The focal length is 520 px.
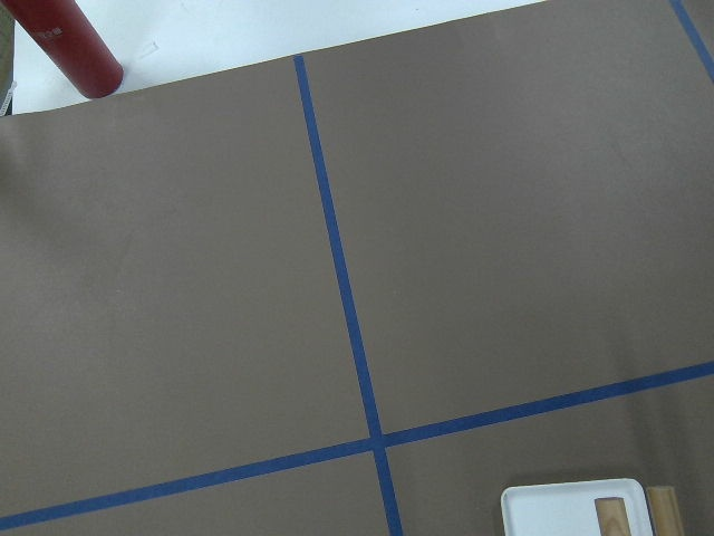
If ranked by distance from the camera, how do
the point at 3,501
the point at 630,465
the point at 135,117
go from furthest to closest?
1. the point at 135,117
2. the point at 3,501
3. the point at 630,465

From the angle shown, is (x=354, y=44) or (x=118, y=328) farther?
(x=354, y=44)

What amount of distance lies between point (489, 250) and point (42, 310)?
0.41 meters

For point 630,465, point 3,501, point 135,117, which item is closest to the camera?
point 630,465

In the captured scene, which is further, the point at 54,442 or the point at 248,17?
the point at 248,17

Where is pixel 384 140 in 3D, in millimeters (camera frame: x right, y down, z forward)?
(27, -130, 514)

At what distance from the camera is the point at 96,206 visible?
51.4cm

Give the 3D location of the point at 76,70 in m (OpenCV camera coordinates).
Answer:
(-0.334, -0.237, 0.614)

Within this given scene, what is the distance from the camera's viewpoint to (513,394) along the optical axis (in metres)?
0.43

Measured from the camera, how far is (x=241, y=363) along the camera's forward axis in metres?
0.45

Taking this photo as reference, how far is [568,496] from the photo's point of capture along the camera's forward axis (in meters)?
0.40

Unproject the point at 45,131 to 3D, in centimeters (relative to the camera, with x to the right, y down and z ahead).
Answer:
(-33.1, -14.8, 54.8)

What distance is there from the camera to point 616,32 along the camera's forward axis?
1.752ft

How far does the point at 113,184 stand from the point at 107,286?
0.352 ft

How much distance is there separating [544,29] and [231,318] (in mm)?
434

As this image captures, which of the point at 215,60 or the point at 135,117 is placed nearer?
the point at 135,117

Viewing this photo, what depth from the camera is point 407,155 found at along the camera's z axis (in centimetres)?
50.6

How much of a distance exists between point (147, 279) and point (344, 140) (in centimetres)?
23.1

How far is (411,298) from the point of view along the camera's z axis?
459mm

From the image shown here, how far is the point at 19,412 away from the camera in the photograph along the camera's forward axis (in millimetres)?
452

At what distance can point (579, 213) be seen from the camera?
473 millimetres

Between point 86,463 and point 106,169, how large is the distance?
282 mm

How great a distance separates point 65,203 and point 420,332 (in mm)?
372
